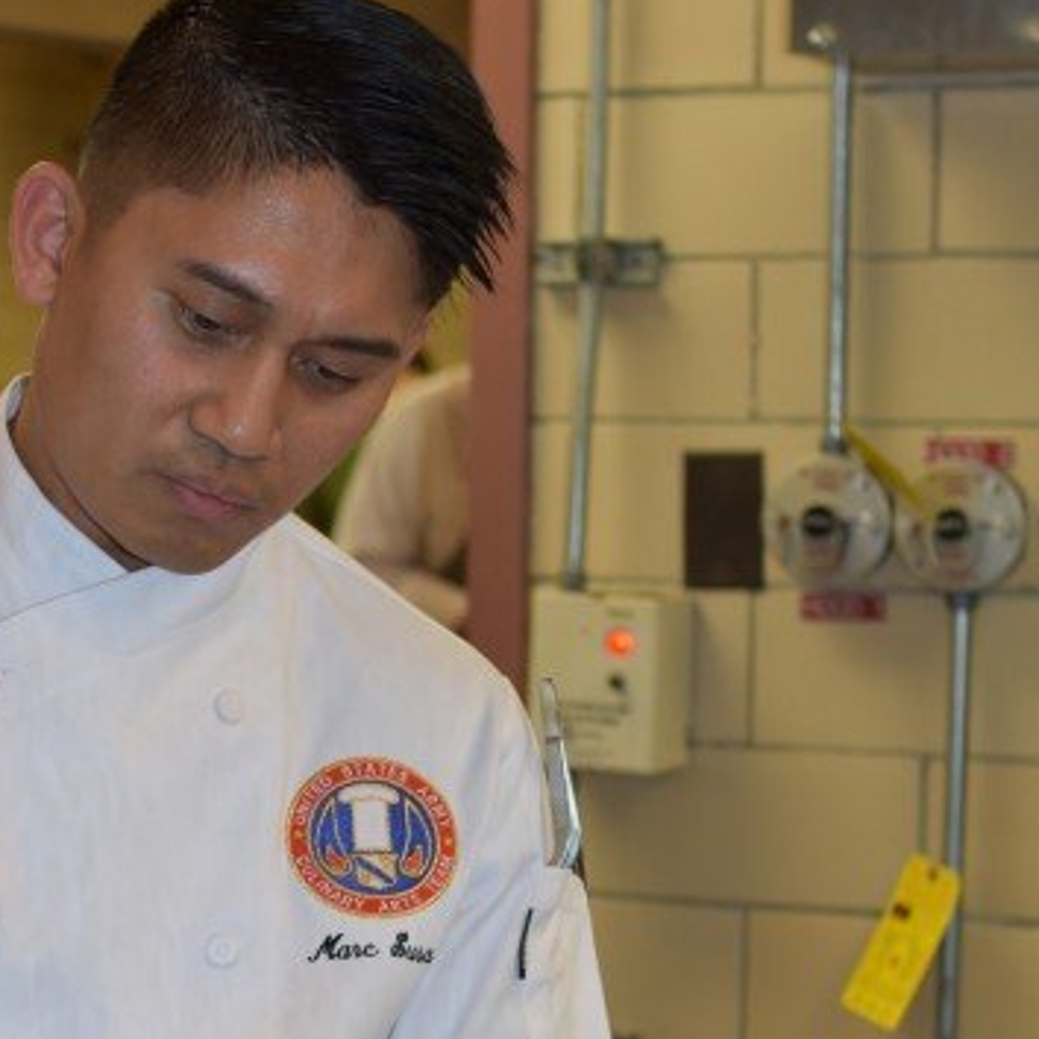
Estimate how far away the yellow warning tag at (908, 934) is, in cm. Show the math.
Endpoints: (944, 863), (864, 1023)
Real span ~ 17.7 cm
Apparent span = sqrt((944 - 864)**2 + (1023 - 863)**2) = 179 px
Focal length ~ 3230 px
Distance from the camera = focal length * real span / apparent span = 3230 * 17.7 / 179 = 319.4 cm
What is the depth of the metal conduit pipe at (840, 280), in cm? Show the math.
Endpoints: (842, 60), (835, 453)
Real span ~ 38.7 cm
Apparent span = sqrt((842 - 835)**2 + (453 - 60)**2) = 393 px
Distance from the camera = focal length * real span / apparent span = 3230 * 38.7 / 393 = 318.1 cm
